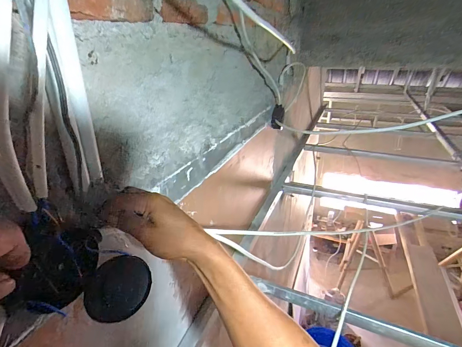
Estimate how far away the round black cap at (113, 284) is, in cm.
35.4
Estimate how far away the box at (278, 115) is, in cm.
103.8
